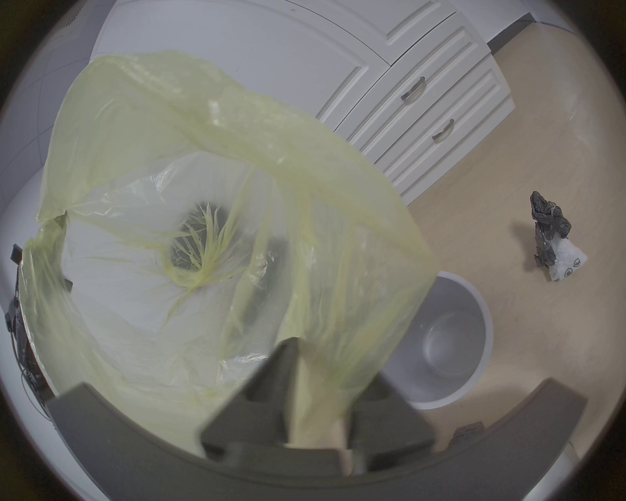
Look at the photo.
the point at (428, 361) depth value	0.348 metres
further back: the point at (456, 247) or the point at (387, 162)	The point at (387, 162)
camera depth of the point at (329, 124)	0.469 metres
distance the point at (441, 176) to the point at (456, 247)	0.334 metres
the point at (441, 176) distance from lens	0.561 metres
